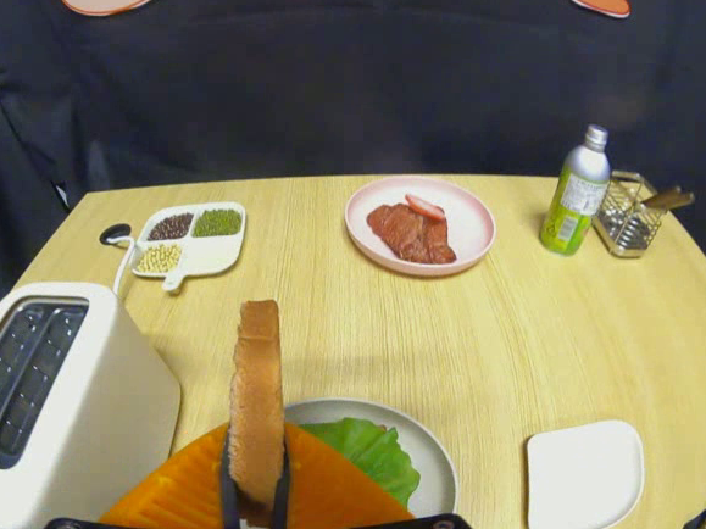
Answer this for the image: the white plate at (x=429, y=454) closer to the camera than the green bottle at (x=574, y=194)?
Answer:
yes
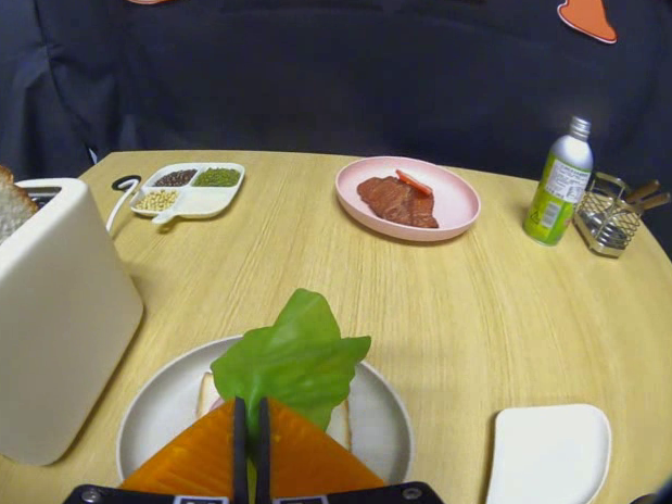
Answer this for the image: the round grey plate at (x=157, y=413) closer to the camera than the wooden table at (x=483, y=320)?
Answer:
yes
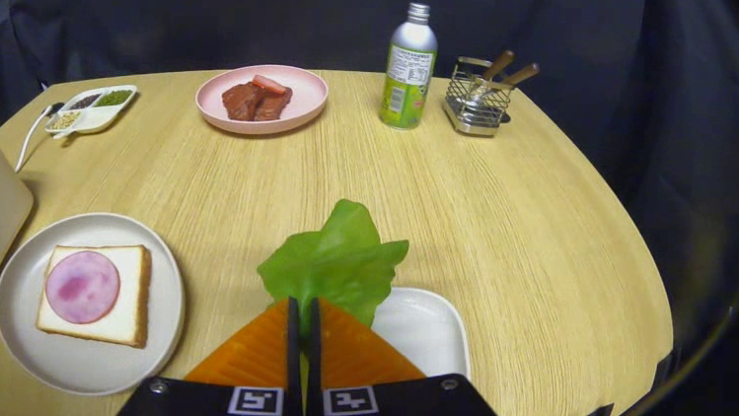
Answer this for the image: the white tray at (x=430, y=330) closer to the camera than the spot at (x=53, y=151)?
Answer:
yes
